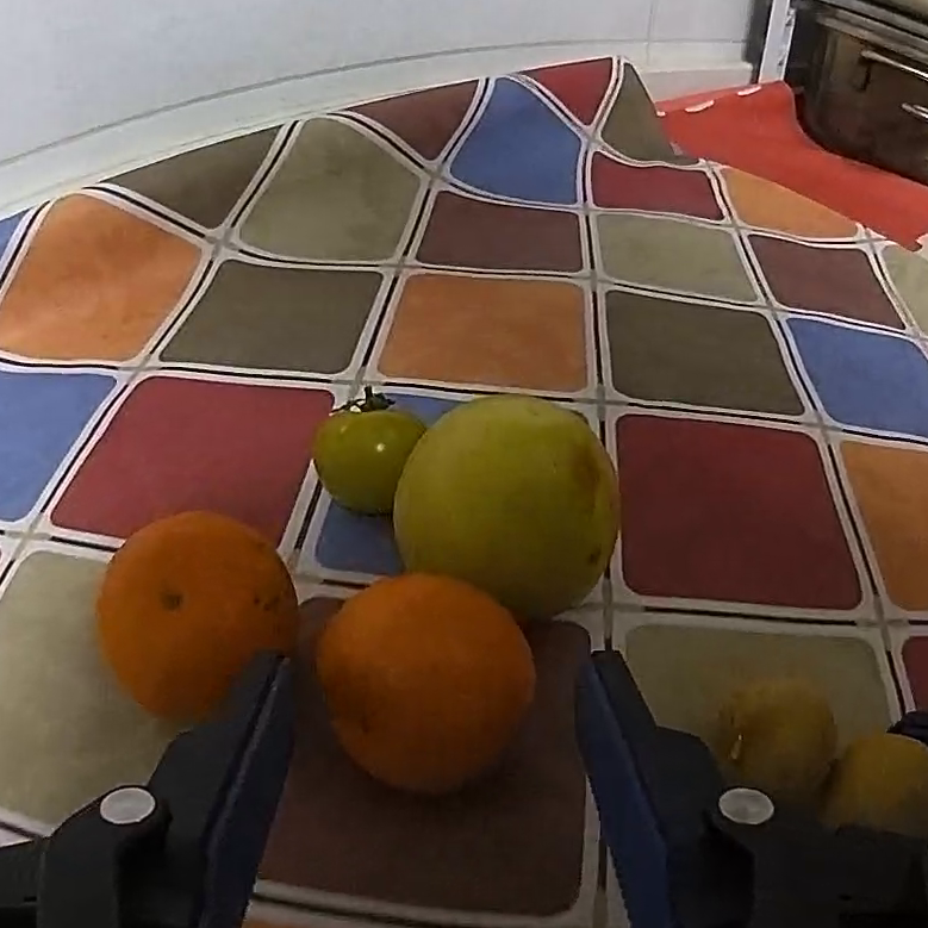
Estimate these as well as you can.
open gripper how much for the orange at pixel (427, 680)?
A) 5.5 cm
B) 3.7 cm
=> B) 3.7 cm
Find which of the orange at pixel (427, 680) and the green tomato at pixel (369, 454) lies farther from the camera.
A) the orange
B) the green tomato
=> B) the green tomato
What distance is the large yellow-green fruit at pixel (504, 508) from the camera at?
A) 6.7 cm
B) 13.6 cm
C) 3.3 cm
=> B) 13.6 cm
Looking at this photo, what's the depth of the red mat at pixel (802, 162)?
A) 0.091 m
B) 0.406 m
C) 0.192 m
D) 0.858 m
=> B) 0.406 m
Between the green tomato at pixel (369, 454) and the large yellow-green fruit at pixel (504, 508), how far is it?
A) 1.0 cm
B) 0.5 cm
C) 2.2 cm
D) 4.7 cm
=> D) 4.7 cm
